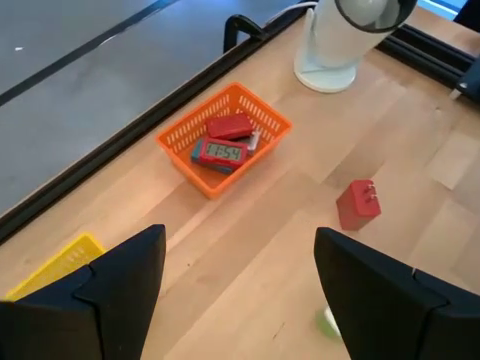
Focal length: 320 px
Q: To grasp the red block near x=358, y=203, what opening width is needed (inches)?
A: 2.1in
